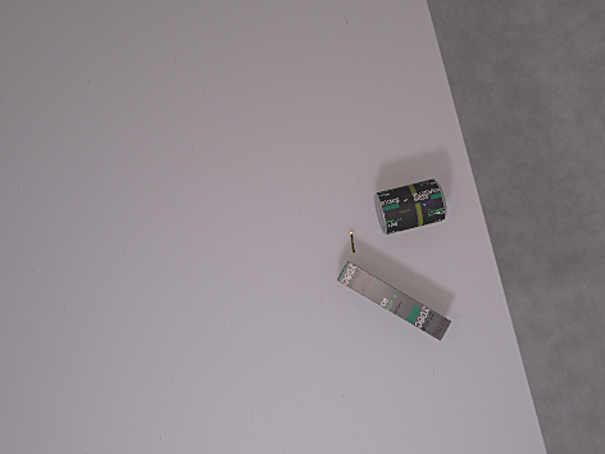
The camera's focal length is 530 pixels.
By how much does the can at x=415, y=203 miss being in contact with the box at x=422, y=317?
0.07 meters
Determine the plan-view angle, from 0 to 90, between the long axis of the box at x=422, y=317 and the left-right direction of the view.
30°
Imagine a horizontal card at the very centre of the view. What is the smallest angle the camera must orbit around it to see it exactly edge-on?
85°
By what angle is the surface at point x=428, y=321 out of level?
0°
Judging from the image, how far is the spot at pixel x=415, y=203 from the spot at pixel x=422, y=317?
0.19 meters
